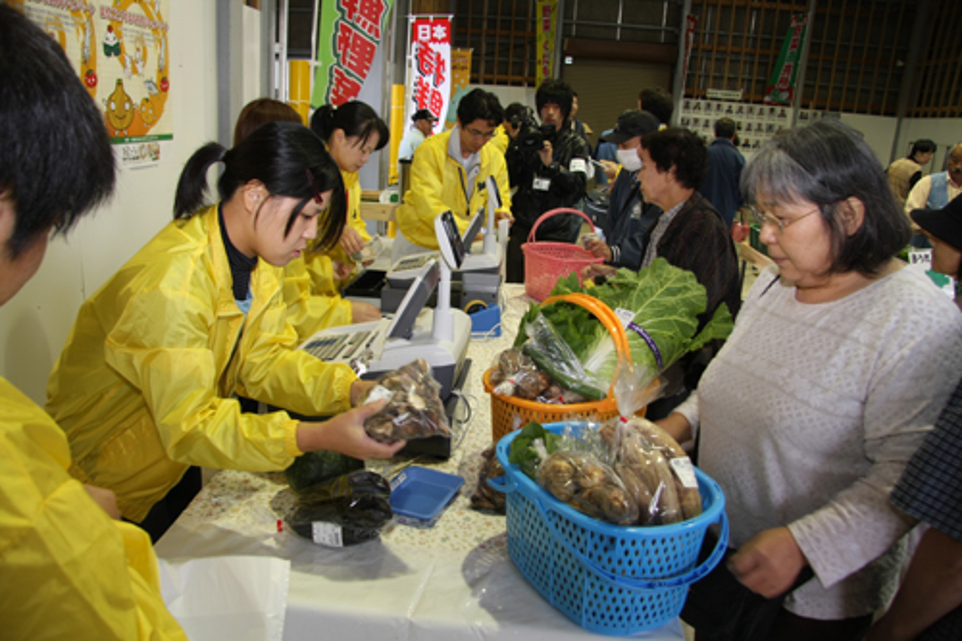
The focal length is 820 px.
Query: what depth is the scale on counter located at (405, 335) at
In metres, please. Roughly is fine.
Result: About 1.90 m from the camera.
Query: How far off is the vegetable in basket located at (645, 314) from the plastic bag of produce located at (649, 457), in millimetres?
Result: About 639 mm.
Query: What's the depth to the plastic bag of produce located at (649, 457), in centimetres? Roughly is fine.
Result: I'd estimate 137 cm.
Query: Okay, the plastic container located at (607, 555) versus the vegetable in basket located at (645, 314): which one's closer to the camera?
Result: The plastic container, by the look of it.
